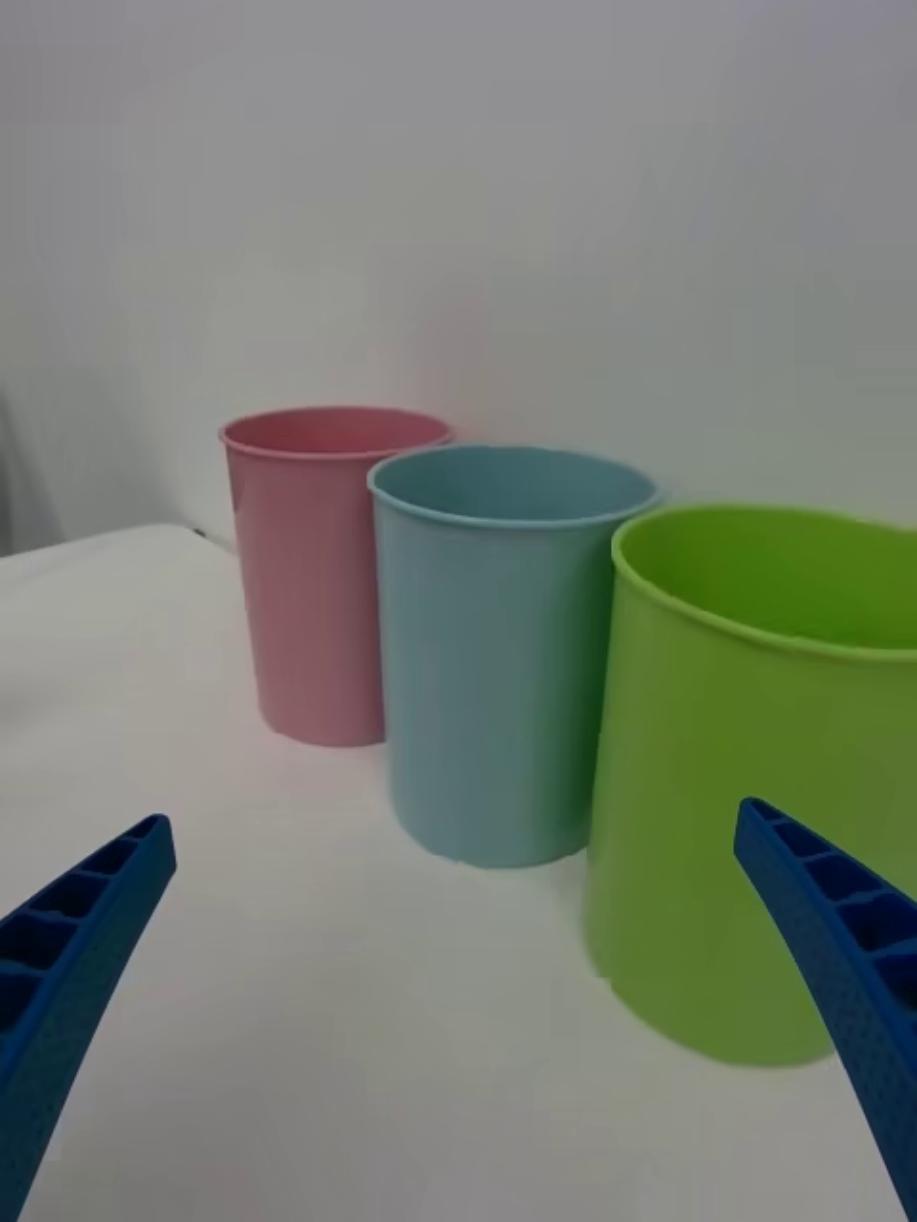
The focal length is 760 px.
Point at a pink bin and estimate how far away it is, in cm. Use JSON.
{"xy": [300, 499], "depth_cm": 47.7}
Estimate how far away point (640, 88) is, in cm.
40.8
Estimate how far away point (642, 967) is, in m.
0.355
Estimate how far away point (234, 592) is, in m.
0.809
